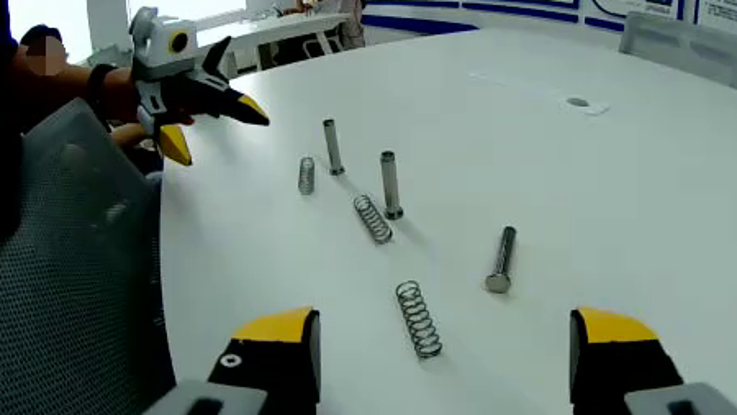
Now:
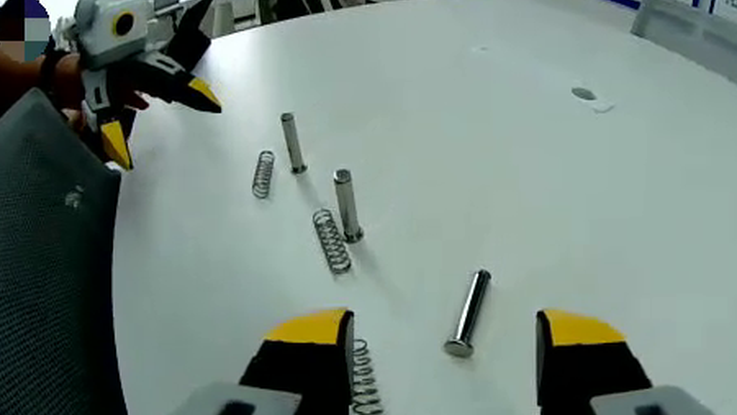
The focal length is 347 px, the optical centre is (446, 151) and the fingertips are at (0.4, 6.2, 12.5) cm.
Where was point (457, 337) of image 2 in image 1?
[496, 273]
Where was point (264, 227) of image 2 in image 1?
[308, 216]
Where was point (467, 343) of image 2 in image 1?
[506, 276]
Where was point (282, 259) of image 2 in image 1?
[325, 241]
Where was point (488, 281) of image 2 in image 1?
[514, 236]
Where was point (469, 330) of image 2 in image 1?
[505, 267]
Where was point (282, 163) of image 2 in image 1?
[321, 166]
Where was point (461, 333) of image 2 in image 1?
[499, 270]
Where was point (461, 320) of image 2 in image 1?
[497, 262]
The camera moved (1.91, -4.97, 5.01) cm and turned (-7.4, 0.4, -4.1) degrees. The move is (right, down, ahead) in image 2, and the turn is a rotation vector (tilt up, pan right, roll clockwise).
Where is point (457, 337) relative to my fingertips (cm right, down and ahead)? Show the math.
In image 1: (496, 273)
Lens distortion: too large to triangulate
Estimated depth: about 17.3 cm
Right of the camera: about 0.6 cm
Down from the camera: about 10.3 cm
Offset = (right, down, depth) - fingertips = (0.6, 10.3, 17.3) - (0.4, 6.2, 12.5) = (0.2, 4.1, 4.8) cm
Between the fingers? no
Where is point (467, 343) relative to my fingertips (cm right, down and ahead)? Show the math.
In image 1: (506, 276)
Lens distortion: too large to triangulate
Estimated depth: about 16.8 cm
Right of the camera: about 1.1 cm
Down from the camera: about 10.4 cm
Offset = (right, down, depth) - fingertips = (1.1, 10.4, 16.8) - (0.4, 6.2, 12.5) = (0.7, 4.2, 4.3) cm
Between the fingers? no
